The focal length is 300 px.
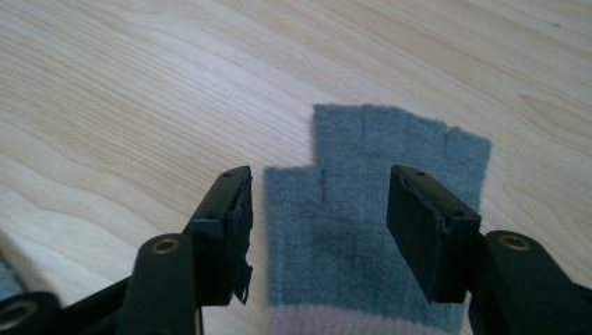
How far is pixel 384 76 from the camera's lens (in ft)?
0.577

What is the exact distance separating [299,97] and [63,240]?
14.3cm

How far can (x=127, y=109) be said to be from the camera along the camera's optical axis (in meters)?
0.169

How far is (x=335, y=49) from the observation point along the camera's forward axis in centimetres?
18.0

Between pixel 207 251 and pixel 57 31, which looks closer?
pixel 207 251

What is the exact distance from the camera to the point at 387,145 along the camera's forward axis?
16.1cm

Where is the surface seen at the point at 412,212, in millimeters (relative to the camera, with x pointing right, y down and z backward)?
(33, 13, -84)

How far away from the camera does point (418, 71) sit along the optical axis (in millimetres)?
177

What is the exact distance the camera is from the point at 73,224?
0.153 m

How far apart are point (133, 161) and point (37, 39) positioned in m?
0.101

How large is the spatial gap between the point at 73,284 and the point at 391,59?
206 mm

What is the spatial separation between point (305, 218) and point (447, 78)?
116 mm

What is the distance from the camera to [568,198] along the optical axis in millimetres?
160

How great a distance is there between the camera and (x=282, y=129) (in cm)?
16.7

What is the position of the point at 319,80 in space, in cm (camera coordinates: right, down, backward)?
(1.4, -5.0, -17.5)

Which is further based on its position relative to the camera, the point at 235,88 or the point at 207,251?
the point at 235,88

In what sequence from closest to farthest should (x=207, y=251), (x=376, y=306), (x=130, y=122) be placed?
(x=207, y=251)
(x=376, y=306)
(x=130, y=122)

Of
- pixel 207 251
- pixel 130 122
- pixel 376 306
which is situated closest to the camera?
pixel 207 251

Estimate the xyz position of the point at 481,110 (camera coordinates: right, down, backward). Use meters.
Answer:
(0.105, -0.032, -0.171)

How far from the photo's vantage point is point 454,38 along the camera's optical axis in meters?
0.182

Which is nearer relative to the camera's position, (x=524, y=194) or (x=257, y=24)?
(x=524, y=194)

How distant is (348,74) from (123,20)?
0.140 m

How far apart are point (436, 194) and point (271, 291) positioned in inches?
3.83
